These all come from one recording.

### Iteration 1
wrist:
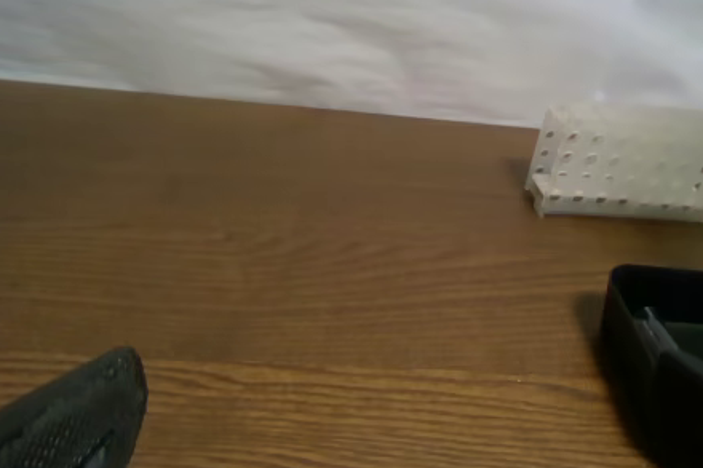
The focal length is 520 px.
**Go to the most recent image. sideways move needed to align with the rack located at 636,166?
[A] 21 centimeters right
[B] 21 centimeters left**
A


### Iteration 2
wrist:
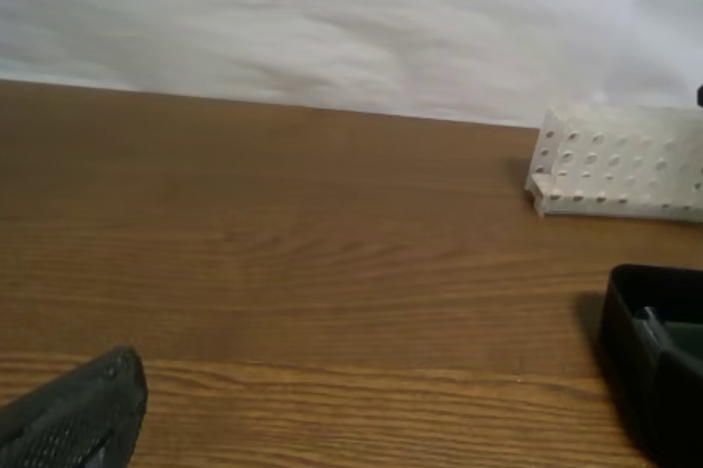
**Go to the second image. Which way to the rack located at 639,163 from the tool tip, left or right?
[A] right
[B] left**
A


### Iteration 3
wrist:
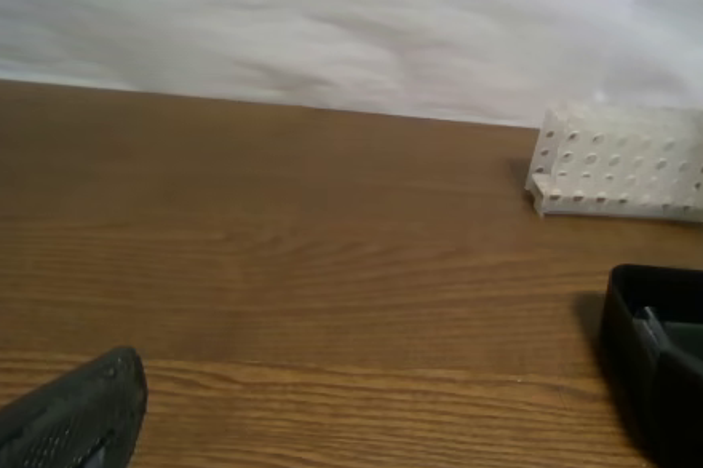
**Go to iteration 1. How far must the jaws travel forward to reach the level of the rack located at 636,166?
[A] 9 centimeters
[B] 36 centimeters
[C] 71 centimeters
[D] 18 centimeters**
B

